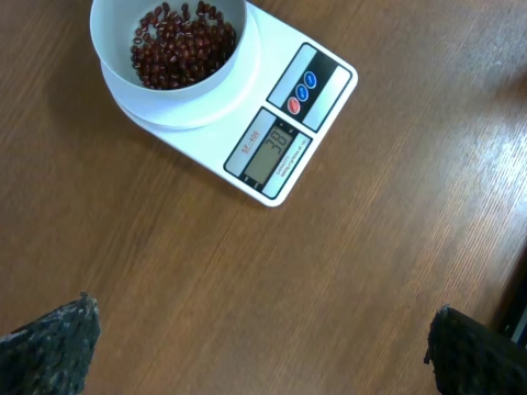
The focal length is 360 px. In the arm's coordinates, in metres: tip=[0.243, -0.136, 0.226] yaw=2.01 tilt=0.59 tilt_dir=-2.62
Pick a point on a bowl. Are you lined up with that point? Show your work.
Bowl: pixel (116, 15)
Spot straight below the gripper: (281, 267)
Gap right in the picture ~ -0.137 m
Gap up in the picture ~ 0.206 m
Picture right, in the arm's axes = (cos(yaw), sin(yaw)) = (cos(2.01), sin(2.01)) = (-0.425, 0.905)
Picture up, in the arm's axes = (-sin(yaw), cos(yaw)) = (-0.905, -0.425)
Move = gap right * picture right + gap up * picture up = -0.137 * (-0.425, 0.905) + 0.206 * (-0.905, -0.425) = (-0.128, -0.212) m
Goal = tip + move = (0.243, -0.136) + (-0.128, -0.212) = (0.115, -0.348) m
Distance to move = sqrt((-0.128)**2 + (-0.212)**2) = 0.248 m
Lined up (within 0.02 m)? 0.248 >= 0.02, so no
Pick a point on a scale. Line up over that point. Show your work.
Scale: pixel (248, 130)
Spot straight below the gripper: (281, 267)
Gap right in the picture ~ -0.031 m
Gap up in the picture ~ 0.123 m
Picture right, in the arm's axes = (cos(yaw), sin(yaw)) = (cos(2.01), sin(2.01)) = (-0.425, 0.905)
Picture up, in the arm's axes = (-sin(yaw), cos(yaw)) = (-0.905, -0.425)
Move = gap right * picture right + gap up * picture up = -0.031 * (-0.425, 0.905) + 0.123 * (-0.905, -0.425) = (-0.098, -0.080) m
Goal = tip + move = (0.243, -0.136) + (-0.098, -0.080) = (0.145, -0.216) m
Distance to move = sqrt((-0.098)**2 + (-0.080)**2) = 0.127 m
Lined up before moving (within 0.02 m)? 0.127 >= 0.02, so no
